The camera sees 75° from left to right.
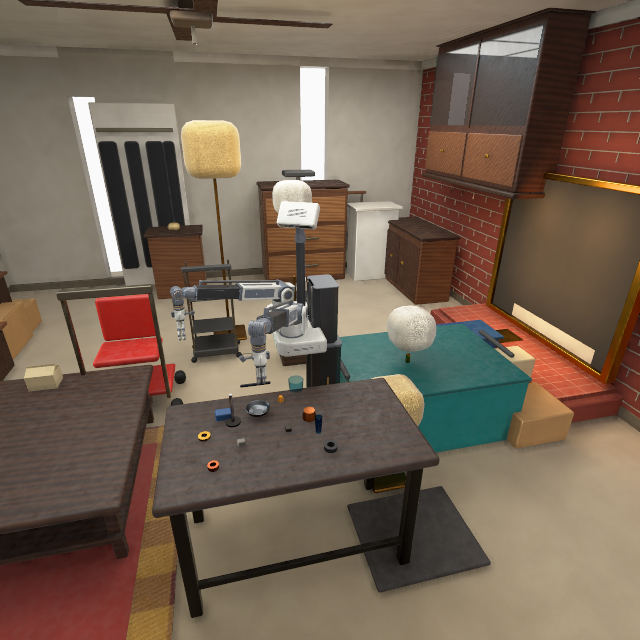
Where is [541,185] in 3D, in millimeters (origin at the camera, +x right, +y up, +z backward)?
(2009, 1220, -3788)

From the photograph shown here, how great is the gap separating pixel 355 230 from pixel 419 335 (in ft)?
11.319

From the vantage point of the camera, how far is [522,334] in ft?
14.002

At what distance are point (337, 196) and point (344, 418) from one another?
430.7cm

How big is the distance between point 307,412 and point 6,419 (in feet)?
6.464

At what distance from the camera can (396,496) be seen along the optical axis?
2.643 m

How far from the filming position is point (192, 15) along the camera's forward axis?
296.4cm

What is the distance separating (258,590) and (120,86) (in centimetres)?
568.5

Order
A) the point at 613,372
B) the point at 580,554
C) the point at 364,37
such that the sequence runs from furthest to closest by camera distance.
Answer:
the point at 364,37, the point at 613,372, the point at 580,554

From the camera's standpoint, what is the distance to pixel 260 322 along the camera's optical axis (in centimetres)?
166.6

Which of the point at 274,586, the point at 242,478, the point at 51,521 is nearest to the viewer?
the point at 242,478

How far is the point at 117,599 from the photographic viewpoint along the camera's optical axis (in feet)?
6.783

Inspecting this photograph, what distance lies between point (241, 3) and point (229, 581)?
3.744m

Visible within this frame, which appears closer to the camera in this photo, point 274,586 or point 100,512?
point 100,512

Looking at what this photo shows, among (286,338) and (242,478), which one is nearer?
(242,478)

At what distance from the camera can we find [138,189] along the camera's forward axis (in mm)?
5433

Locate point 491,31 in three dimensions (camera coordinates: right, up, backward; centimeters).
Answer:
(157.5, 264.9, -383.6)

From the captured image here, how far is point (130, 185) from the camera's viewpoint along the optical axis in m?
5.508

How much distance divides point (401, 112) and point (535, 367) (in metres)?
4.272

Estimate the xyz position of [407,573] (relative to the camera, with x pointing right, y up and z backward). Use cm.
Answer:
(45.9, -133.0, -219.1)

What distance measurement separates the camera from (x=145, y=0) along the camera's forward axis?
3.019 metres

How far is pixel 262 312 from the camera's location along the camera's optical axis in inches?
207.39
